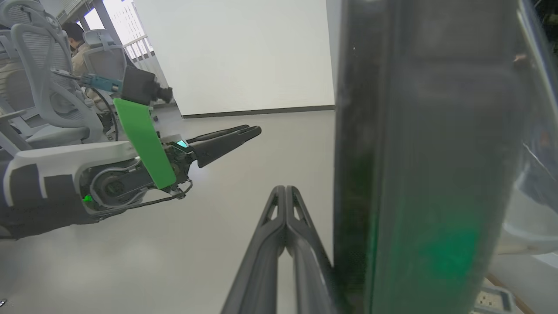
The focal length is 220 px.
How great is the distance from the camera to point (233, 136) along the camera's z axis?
0.303 meters
